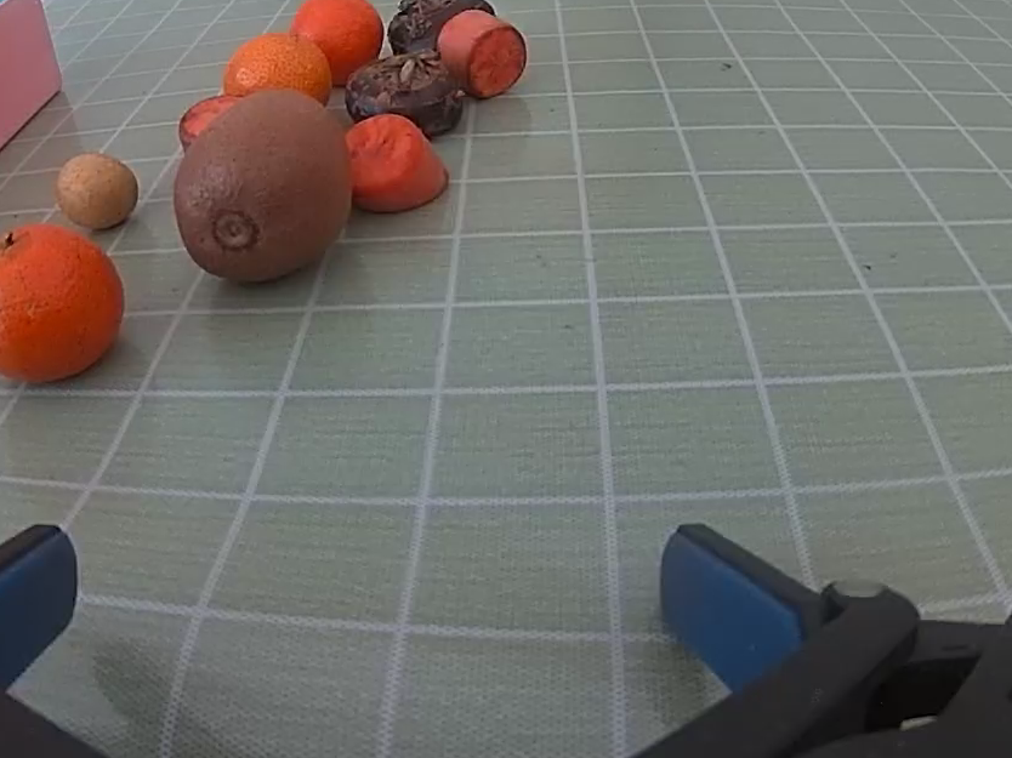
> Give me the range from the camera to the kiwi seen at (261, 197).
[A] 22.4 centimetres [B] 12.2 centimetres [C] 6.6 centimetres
A
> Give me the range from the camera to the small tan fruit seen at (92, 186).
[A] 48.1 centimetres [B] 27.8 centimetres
B
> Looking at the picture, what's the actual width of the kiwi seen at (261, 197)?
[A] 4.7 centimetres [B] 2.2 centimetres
A
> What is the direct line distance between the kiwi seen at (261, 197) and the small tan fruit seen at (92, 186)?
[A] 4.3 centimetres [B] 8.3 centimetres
B
